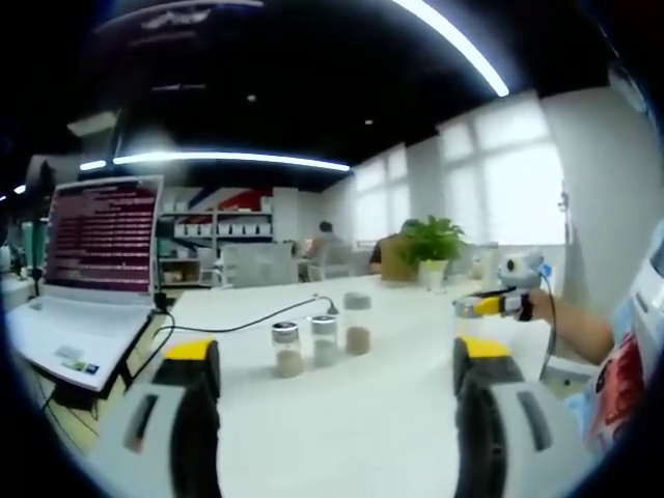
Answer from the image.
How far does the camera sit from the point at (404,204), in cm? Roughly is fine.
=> The depth is 340 cm.
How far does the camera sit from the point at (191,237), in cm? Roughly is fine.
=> The depth is 421 cm.
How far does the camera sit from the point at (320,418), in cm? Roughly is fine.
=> The depth is 22 cm.
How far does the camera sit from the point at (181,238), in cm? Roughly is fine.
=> The depth is 411 cm.
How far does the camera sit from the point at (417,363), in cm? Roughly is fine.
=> The depth is 35 cm.
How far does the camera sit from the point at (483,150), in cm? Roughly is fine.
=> The depth is 207 cm.
